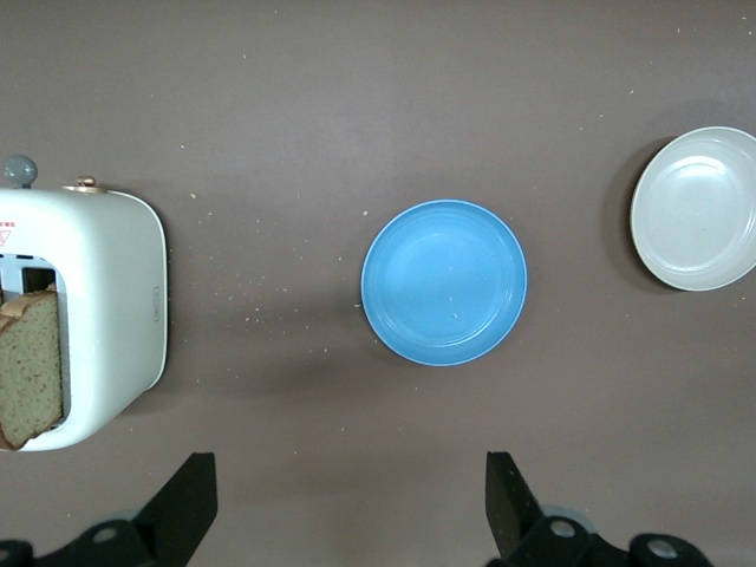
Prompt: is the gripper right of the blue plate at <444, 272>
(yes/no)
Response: No

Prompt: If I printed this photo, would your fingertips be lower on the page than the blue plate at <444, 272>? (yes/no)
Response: Yes.

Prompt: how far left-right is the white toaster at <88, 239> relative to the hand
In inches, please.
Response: It's 9.0 inches left.

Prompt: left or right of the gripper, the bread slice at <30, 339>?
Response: Left, as far as I can tell.

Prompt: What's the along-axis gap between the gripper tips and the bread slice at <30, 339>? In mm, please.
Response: Around 180 millimetres forward.

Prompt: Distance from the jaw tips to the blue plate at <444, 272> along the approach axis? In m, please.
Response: About 0.396 metres, forward only.

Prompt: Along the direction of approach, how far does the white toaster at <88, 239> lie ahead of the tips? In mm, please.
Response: 213 millimetres.

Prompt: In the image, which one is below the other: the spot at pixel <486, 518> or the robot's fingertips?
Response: The spot at pixel <486, 518> appears below the robot's fingertips in the image.

